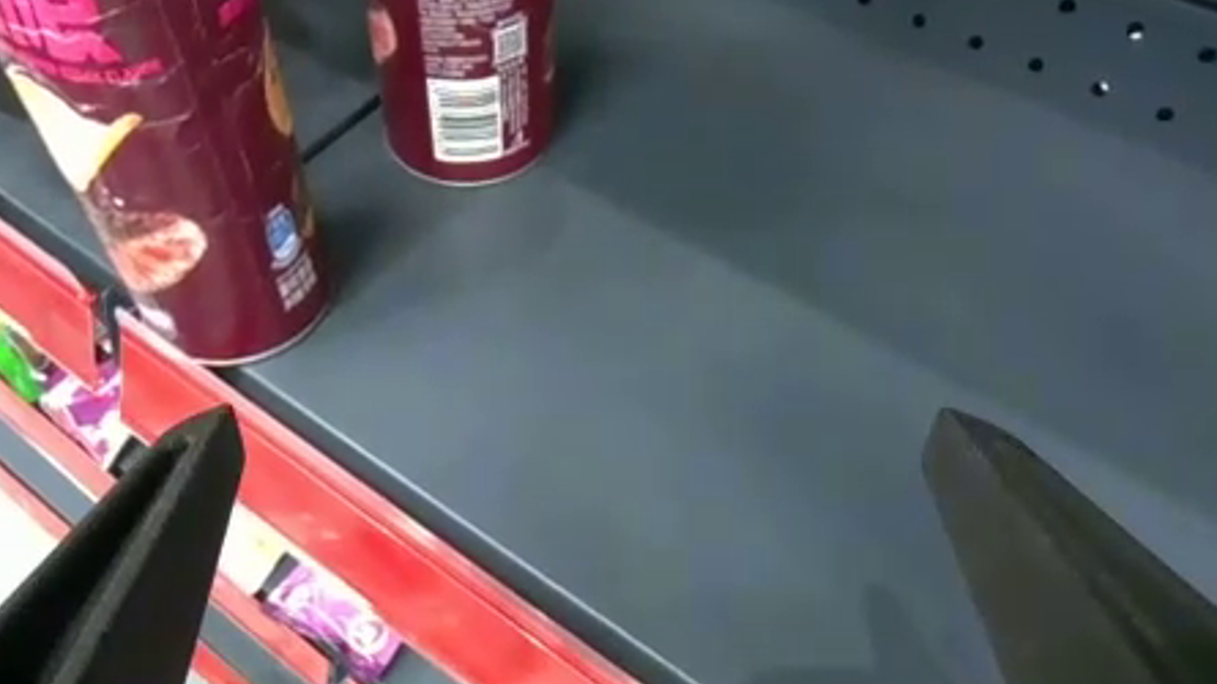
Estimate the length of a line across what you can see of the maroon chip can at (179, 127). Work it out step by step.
Actual size ≈ 5.9 cm
Opposite edges: (72, 188), (277, 73)
Size in the image = √((277 - 72)² + (188 - 73)²) = 235 px
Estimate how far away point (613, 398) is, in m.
0.28
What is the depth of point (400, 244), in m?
0.32
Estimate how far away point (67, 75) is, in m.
0.19
